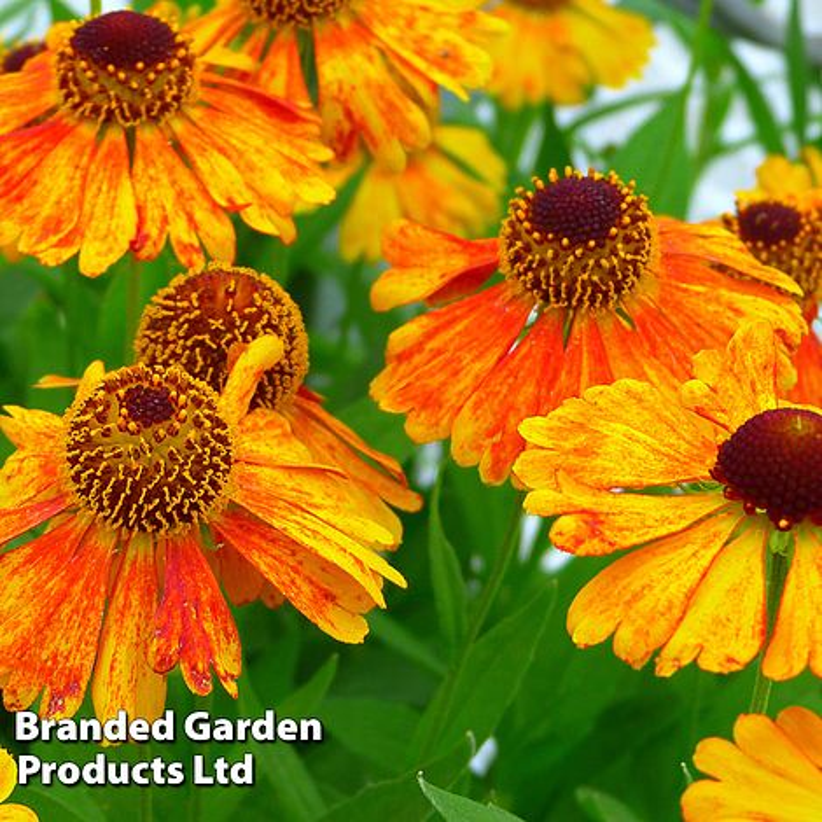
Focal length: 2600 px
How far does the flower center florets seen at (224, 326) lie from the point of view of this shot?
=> About 13 inches.
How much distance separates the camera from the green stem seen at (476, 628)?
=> About 13 inches.
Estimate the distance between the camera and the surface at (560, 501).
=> About 12 inches.
